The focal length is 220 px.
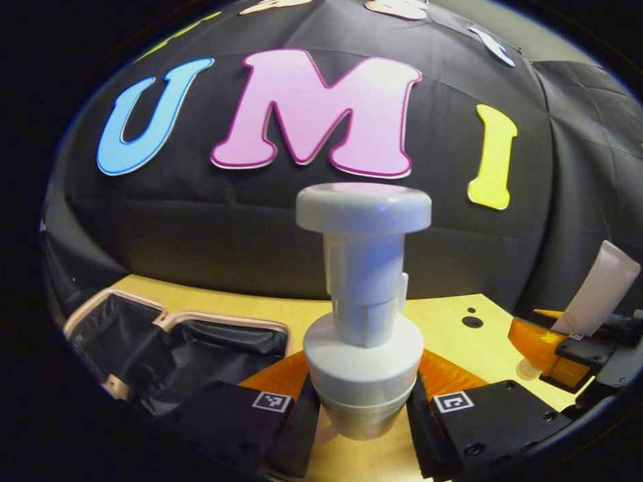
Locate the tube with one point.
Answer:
[596, 288]

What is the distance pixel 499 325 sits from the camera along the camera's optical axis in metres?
0.364

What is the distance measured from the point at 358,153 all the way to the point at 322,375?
37.6 cm

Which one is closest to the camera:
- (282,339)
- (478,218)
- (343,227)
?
(343,227)

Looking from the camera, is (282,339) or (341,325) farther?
(282,339)

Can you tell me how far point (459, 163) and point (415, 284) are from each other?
0.343m

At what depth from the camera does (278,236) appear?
427 mm

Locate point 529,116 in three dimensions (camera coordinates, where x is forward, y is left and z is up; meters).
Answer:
(0.317, -0.589, 0.453)

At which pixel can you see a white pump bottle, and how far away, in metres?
(362, 313), 0.066 metres

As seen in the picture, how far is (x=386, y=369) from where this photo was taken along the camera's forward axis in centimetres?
6.5

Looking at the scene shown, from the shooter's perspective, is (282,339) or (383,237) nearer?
(383,237)

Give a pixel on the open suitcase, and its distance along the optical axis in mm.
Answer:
(202,341), 310 mm

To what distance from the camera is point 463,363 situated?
27.7cm

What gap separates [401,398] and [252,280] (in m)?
0.454

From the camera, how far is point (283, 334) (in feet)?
1.066

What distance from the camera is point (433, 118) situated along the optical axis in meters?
0.328

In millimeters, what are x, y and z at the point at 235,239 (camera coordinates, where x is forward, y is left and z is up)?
(421, 176, 3)

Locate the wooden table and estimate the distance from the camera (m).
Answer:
(447, 334), 0.370 m

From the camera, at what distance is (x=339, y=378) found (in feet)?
0.218

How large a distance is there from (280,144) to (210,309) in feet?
1.375

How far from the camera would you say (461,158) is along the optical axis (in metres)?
0.360
